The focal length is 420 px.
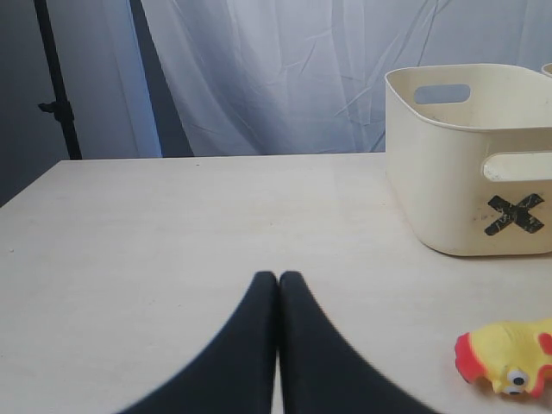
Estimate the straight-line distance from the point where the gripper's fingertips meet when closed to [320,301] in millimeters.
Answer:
283

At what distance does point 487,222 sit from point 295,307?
0.364 metres

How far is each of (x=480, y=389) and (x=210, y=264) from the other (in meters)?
0.266

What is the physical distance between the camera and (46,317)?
1.296 ft

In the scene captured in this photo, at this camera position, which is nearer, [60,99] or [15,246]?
[15,246]

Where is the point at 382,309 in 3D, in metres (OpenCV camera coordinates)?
(0.095, 0.107, 0.377)

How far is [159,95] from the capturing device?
1066 millimetres

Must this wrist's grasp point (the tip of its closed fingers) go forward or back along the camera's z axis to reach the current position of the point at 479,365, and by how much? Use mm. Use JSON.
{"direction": "forward", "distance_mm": 174}

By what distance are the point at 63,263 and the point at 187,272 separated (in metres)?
0.144

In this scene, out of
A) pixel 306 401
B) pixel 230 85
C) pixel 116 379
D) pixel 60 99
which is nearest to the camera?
pixel 306 401

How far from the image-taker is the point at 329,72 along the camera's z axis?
0.771 meters

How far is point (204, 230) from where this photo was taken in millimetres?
508

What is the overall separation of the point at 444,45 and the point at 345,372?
75.7cm

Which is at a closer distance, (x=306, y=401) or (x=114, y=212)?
(x=306, y=401)

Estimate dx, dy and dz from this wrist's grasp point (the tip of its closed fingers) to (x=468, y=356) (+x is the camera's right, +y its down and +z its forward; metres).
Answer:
(0.135, 0.087, 0.182)

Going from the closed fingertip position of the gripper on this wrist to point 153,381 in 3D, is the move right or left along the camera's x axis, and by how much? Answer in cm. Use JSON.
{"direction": "left", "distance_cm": 9.4}

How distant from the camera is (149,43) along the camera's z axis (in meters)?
0.936

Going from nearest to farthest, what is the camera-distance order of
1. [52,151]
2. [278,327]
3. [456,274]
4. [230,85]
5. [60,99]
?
[278,327]
[456,274]
[60,99]
[230,85]
[52,151]

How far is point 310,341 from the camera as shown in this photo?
3.18 inches

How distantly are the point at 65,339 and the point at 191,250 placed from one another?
0.149 metres

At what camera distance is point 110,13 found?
972 millimetres

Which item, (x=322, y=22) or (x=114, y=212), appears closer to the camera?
(x=114, y=212)

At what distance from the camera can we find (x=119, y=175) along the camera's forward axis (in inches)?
26.14

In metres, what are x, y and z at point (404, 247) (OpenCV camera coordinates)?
(0.139, 0.063, 0.454)

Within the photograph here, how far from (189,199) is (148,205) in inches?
2.11

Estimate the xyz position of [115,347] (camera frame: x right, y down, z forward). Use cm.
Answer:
(-13.3, 13.3, 35.8)

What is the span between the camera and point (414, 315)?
36.8 centimetres
